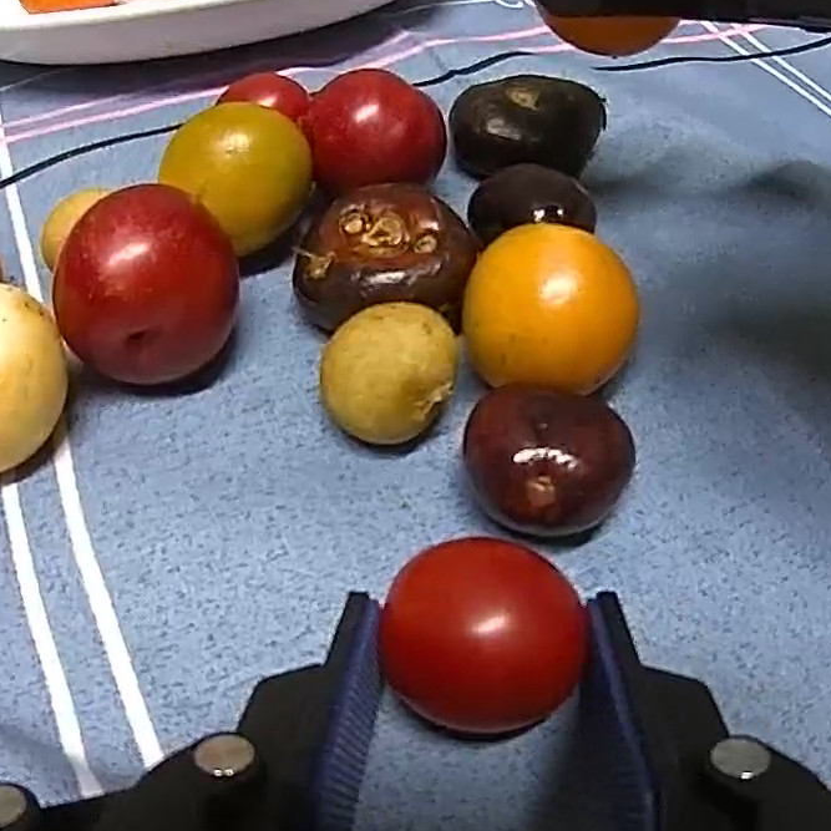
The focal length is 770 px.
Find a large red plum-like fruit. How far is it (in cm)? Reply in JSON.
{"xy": [146, 284], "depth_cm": 13.7}
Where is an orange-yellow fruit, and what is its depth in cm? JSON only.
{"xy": [551, 309], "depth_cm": 14.6}
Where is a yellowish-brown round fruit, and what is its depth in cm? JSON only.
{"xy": [389, 371], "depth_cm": 14.4}
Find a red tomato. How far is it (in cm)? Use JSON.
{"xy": [482, 633], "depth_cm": 10.7}
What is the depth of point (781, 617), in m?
0.137
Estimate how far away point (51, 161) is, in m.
0.202
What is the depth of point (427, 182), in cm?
19.5
